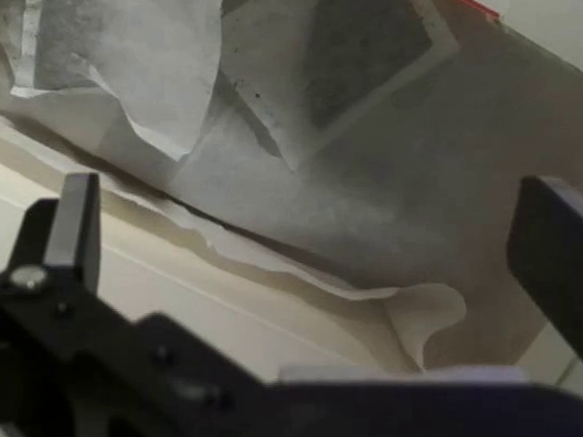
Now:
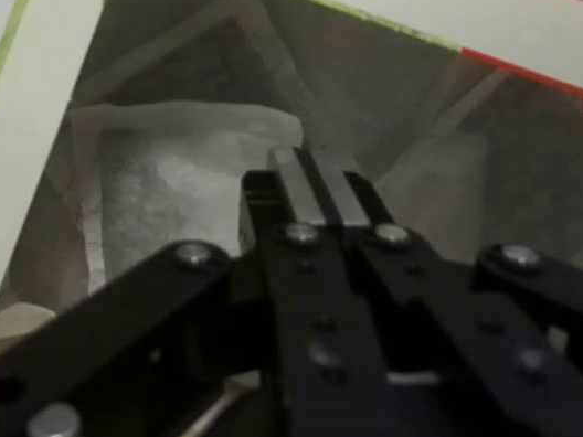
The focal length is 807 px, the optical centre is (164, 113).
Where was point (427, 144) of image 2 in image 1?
out of view
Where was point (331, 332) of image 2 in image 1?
on the gripper
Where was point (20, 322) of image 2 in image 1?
out of view
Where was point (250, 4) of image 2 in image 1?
out of view
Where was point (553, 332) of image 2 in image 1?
on the gripper
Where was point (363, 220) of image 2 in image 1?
on the gripper
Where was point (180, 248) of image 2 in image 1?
on the gripper
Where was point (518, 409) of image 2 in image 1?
on the gripper
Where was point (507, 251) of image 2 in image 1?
on the gripper
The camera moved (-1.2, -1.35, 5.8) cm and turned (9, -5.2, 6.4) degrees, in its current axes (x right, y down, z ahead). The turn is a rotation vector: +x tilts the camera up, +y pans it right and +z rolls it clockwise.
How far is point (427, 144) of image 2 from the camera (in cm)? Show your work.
In image 1: out of view, so can't triangulate
Depth by eye ≈ 22.7 cm
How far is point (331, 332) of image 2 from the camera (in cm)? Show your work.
In image 1: it moves with the camera, so can't triangulate
Depth by eye ≈ 9.9 cm
